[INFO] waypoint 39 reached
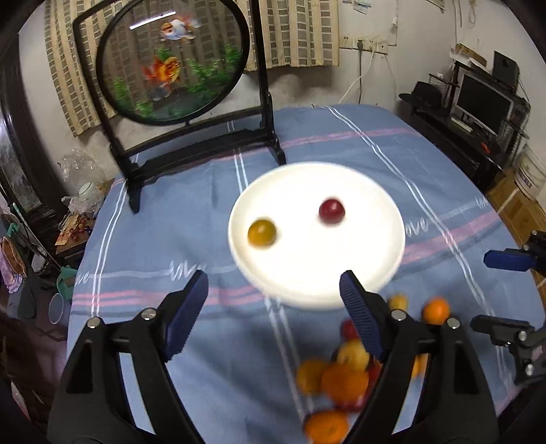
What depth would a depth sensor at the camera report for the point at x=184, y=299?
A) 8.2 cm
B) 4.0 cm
A
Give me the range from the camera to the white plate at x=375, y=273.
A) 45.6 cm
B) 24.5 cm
B
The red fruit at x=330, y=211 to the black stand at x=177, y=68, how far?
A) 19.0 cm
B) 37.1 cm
B
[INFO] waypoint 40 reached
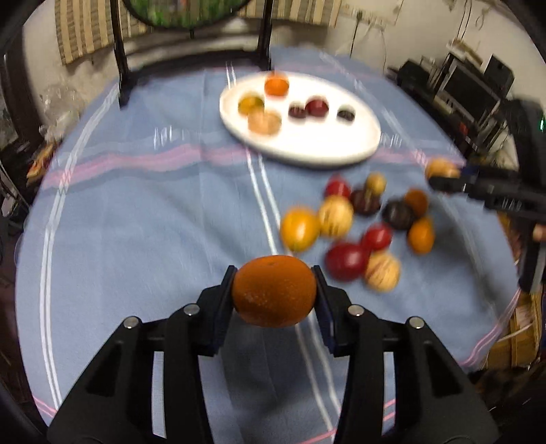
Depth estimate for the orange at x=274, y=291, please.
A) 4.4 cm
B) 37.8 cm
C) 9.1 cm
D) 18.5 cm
C
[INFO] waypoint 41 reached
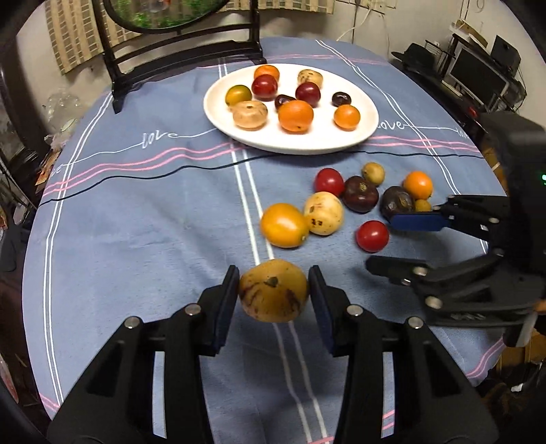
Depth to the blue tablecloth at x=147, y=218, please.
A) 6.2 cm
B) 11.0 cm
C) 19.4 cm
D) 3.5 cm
C
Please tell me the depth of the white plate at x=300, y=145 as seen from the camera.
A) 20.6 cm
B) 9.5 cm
A
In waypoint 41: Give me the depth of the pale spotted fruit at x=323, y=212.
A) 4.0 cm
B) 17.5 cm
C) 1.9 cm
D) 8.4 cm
B
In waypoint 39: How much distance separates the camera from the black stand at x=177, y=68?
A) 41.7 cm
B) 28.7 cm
B
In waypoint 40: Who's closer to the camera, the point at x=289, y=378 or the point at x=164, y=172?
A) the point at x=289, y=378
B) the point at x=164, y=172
A
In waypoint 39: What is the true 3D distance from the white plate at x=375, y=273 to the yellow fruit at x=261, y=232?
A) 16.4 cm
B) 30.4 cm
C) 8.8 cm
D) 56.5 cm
A
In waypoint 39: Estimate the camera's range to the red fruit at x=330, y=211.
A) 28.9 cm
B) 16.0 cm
A
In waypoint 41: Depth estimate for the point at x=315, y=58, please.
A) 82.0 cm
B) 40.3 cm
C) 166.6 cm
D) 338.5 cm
B
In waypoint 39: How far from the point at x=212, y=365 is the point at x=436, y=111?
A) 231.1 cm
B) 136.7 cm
B
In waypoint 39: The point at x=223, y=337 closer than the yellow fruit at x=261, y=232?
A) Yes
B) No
A
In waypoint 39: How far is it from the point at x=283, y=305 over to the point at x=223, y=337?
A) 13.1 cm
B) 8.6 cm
B
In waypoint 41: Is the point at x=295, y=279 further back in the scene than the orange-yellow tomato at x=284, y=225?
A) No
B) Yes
A
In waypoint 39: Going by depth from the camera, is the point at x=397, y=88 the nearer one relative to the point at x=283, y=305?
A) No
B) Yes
A
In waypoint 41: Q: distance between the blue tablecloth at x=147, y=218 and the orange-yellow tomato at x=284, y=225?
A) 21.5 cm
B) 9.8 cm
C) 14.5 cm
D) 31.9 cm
C
